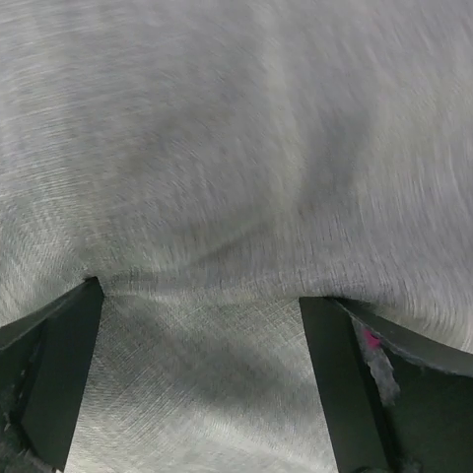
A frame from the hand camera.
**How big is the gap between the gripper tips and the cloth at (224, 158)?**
5.1 cm

